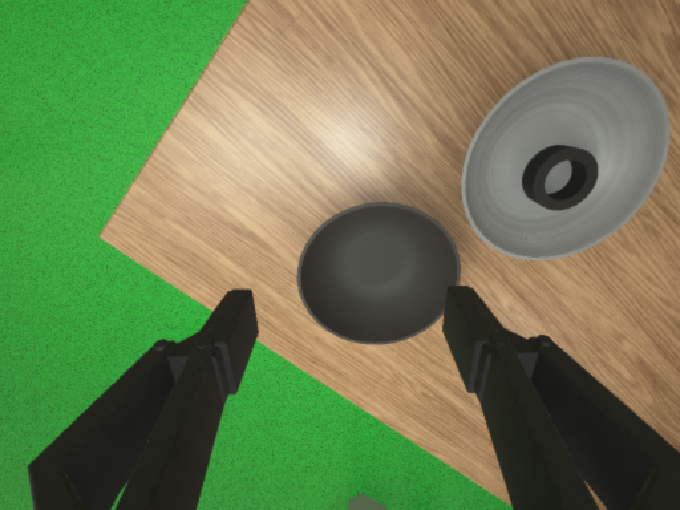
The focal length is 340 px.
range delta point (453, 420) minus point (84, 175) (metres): -0.717
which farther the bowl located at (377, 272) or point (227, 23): point (227, 23)
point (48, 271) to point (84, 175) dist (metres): 0.445
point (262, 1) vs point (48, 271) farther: point (48, 271)
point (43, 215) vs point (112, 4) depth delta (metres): 0.265
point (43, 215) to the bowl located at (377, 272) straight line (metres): 1.400
